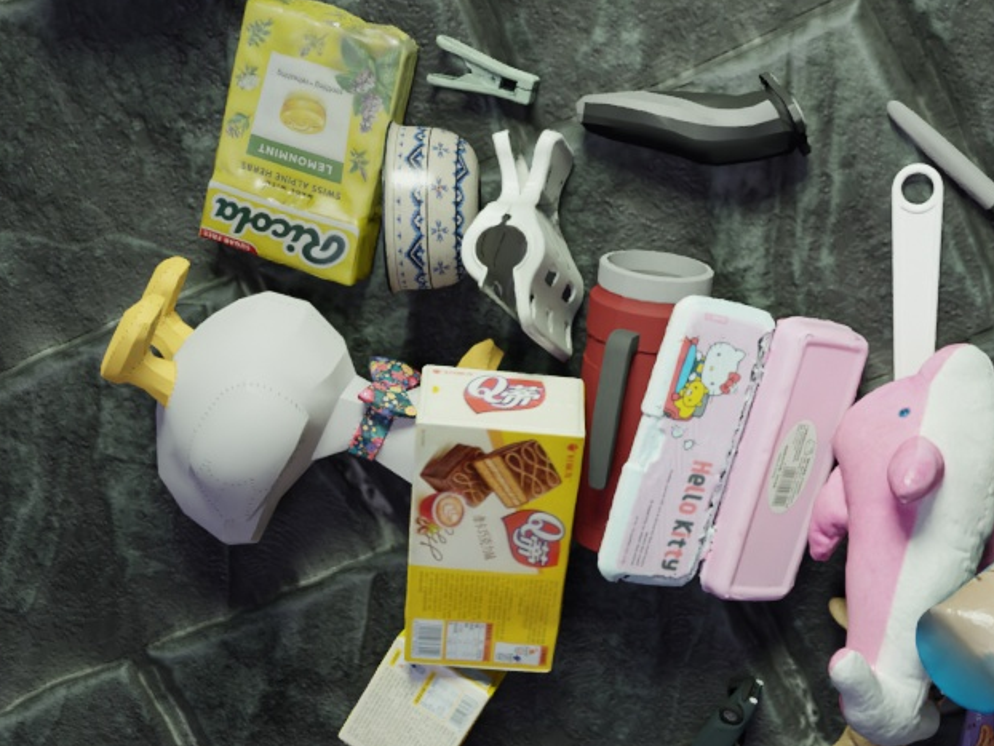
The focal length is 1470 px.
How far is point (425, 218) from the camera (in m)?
0.955
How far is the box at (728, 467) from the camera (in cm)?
97.6
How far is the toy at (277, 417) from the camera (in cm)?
103.7
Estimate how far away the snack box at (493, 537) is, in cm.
100.9
